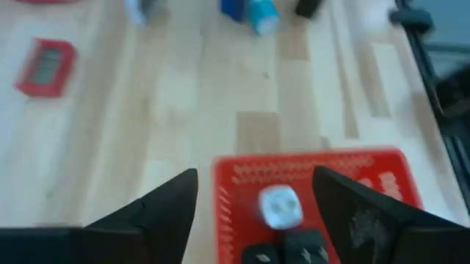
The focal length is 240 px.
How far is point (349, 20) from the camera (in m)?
0.322
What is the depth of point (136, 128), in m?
0.241
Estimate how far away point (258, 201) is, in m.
0.221
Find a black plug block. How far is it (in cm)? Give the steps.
Pixel: (304, 242)
Edge pixels: (284, 246), (325, 246)
Size in pixels = 325 - 284 = 41 px
Physical size ≈ 3.1 cm
Depth = focal length × physical size / size in pixels = 240 × 3.1 / 41 = 18.1 cm
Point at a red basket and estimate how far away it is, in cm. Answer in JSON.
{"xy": [376, 168], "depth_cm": 20.6}
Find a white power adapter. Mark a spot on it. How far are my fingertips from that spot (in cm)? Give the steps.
Where the fingertips would meet: at (258, 176), depth ≈ 11.0 cm
White power adapter: at (280, 202), depth ≈ 18.7 cm
Ahead = object depth - fingertip depth = 18.7 - 11.0 = 7.7 cm
Right of the fingertips ≈ 2.4 cm
Down from the fingertips ≈ 3.5 cm
Total distance = √(ahead² + right² + down²) = √(7.7² + 2.4² + 3.5²) = 8.8 cm
